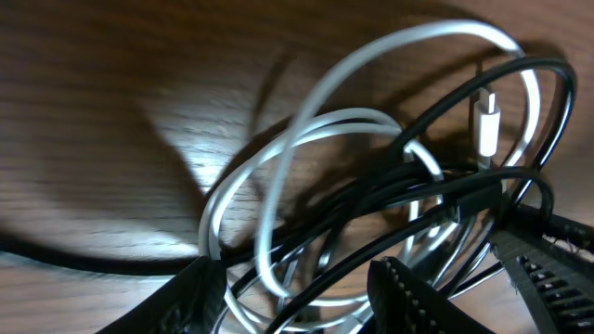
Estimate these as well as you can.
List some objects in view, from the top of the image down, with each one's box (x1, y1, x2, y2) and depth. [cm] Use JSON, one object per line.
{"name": "white usb cable", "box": [199, 20, 540, 333], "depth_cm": 8.3}
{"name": "black cable", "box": [318, 58, 576, 271], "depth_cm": 10.2}
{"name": "black cable", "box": [232, 162, 553, 296], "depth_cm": 10.5}
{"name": "black cable", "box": [0, 164, 426, 276], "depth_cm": 8.3}
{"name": "black cable", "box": [265, 167, 553, 334], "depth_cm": 11.3}
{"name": "black plastic connector", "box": [456, 181, 503, 220], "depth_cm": 11.5}
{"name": "black cable", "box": [439, 238, 489, 297], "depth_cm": 16.1}
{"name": "black cable", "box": [449, 262, 504, 299], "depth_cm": 19.4}

